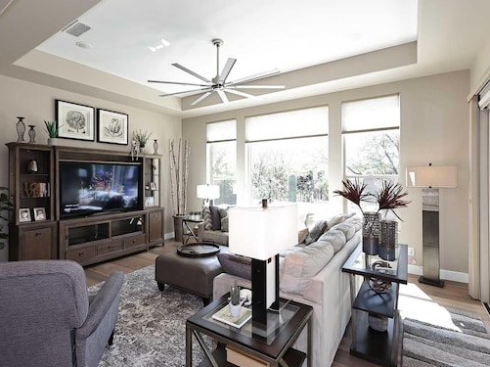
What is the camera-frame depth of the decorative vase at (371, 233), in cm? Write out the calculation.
Opposite edges: (371, 211), (369, 255)
Actual span across the line of sight ≈ 38.7 cm
Span in the image = √((371 − 369)² + (255 − 211)²) = 44 px
Focal length ≈ 270 px
Depth = focal length × actual span ÷ span in the image = 270 × 38.7 ÷ 44 = 237.5 cm
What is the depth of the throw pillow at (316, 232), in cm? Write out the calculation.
Opposite edges: (326, 220), (305, 244)
Actual span across the line of sight ≈ 44.1 cm
Span in the image = √((326 − 305)² + (244 − 220)²) = 32 px
Depth = focal length × actual span ÷ span in the image = 270 × 44.1 ÷ 32 = 372.1 cm
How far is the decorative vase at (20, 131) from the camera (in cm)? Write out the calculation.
Opposite edges: (20, 116), (20, 142)
Actual span across the line of sight ≈ 35.7 cm
Span in the image = 142 − 116 = 26 px
Depth = focal length × actual span ÷ span in the image = 270 × 35.7 ÷ 26 = 370.7 cm
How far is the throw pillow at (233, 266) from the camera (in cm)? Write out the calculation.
Opposite edges: (217, 259), (250, 269)
Actual span across the line of sight ≈ 28.4 cm
Span in the image = √((250 − 217)² + (269 − 259)²) = 34 px
Depth = focal length × actual span ÷ span in the image = 270 × 28.4 ÷ 34 = 225.5 cm
